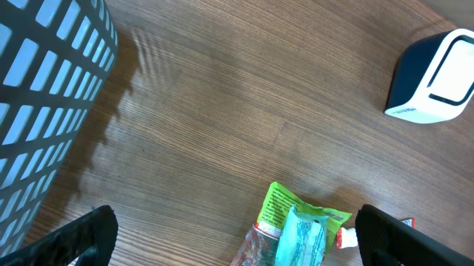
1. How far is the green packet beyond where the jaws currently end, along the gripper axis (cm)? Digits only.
19.1
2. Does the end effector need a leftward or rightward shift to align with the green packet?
right
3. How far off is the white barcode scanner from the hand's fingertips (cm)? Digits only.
36.1
